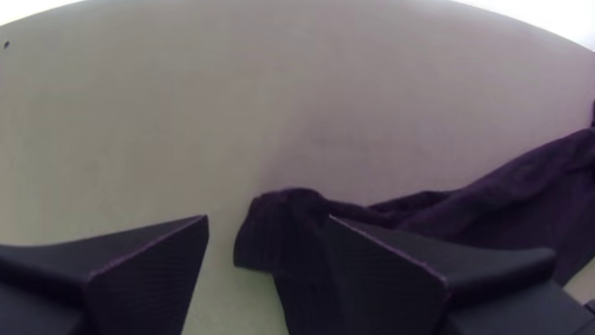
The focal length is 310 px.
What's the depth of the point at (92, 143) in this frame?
Roughly 16.8 cm.
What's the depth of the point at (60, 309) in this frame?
Roughly 3.7 cm.
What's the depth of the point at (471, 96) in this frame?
Roughly 23.9 cm.
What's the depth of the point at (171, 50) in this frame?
Roughly 18.8 cm.
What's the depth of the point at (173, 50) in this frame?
Roughly 18.8 cm.
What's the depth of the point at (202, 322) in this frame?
Roughly 16.9 cm.
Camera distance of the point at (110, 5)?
Roughly 18.2 cm.
